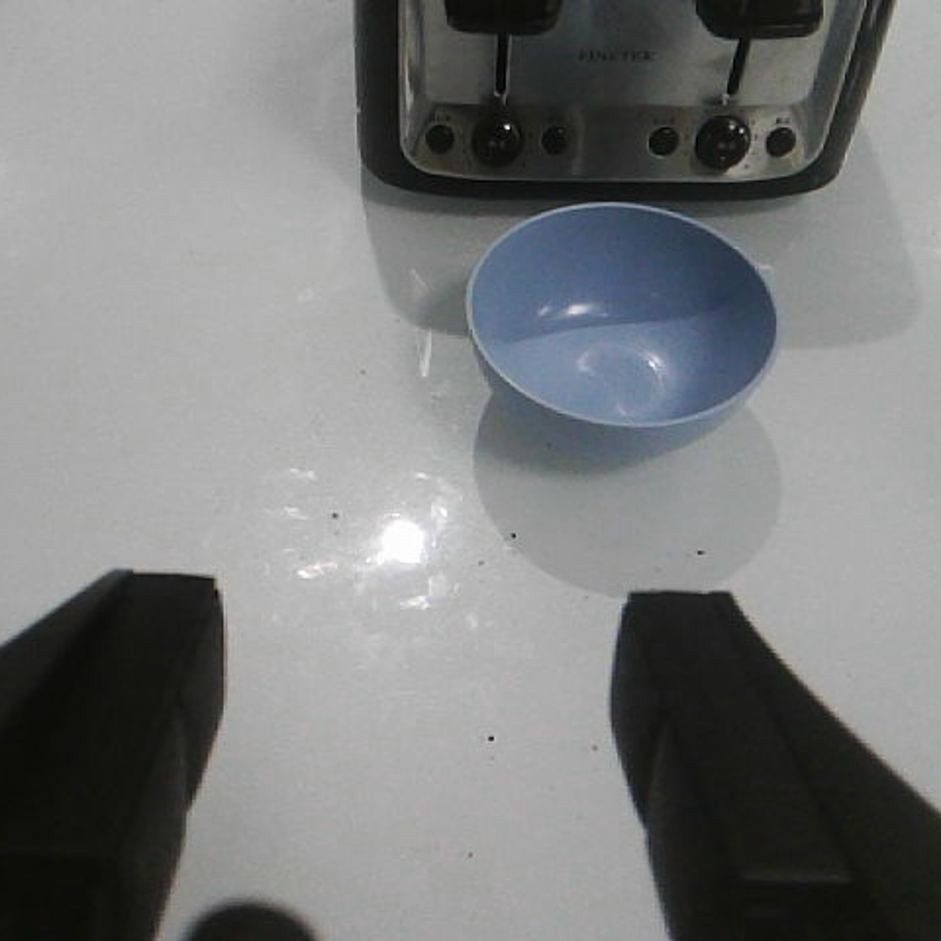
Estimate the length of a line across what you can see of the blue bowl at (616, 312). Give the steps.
Real size ≈ 13.3 cm
Edge pixels: (469, 316), (775, 316)
Size in the image = 775 − 469 = 306 px
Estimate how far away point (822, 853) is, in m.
0.074
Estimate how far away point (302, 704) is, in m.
0.369
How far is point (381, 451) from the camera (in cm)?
44.3
